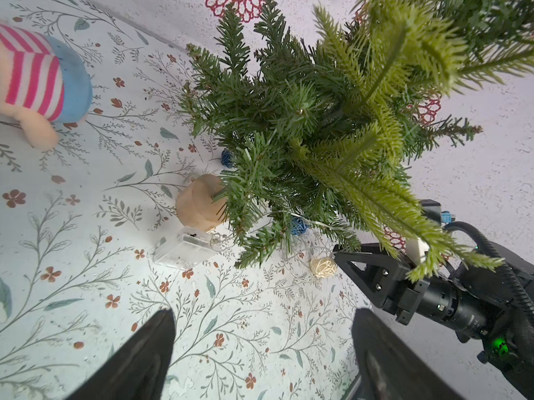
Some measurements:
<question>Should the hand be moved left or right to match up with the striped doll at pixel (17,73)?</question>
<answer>Left</answer>
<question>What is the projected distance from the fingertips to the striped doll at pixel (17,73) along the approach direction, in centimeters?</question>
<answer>17.7 cm</answer>
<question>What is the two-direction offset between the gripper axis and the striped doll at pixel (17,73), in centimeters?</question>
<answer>23.3 cm left, 7.8 cm up</answer>
